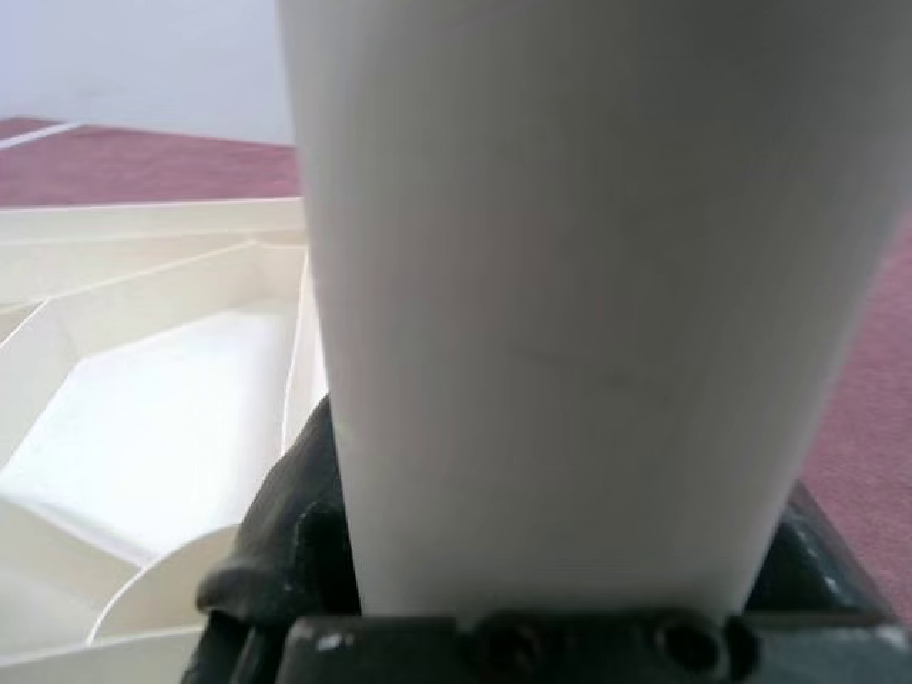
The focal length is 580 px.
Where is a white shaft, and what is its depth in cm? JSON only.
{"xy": [570, 285], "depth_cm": 5.2}
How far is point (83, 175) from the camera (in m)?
0.589
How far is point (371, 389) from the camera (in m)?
0.064
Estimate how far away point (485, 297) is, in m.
0.054
